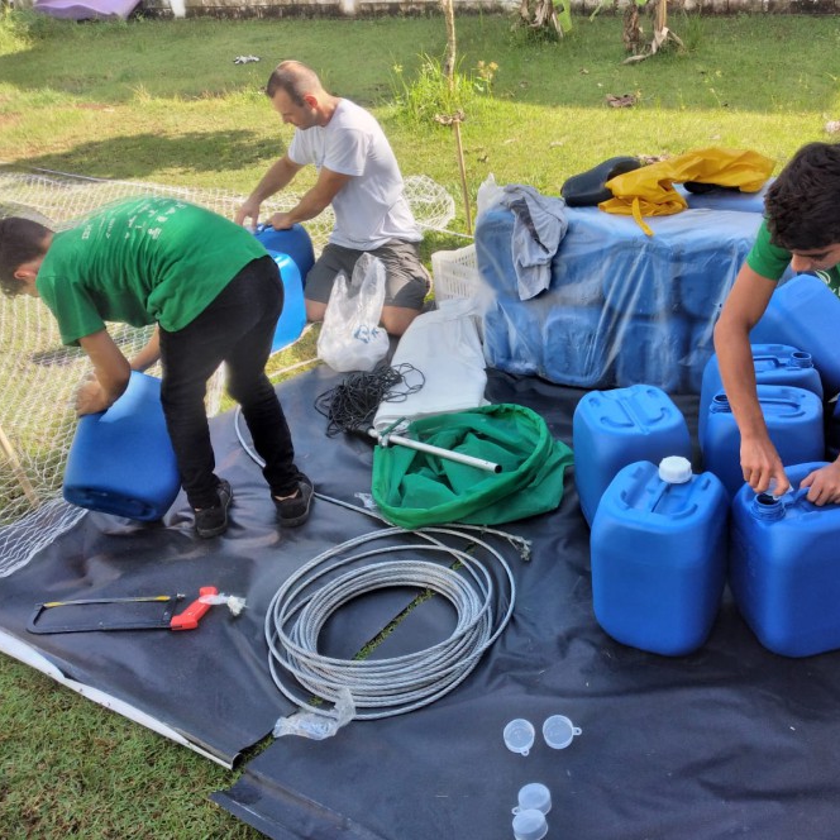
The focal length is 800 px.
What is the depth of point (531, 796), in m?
1.972
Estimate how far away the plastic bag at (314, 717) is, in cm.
224.0
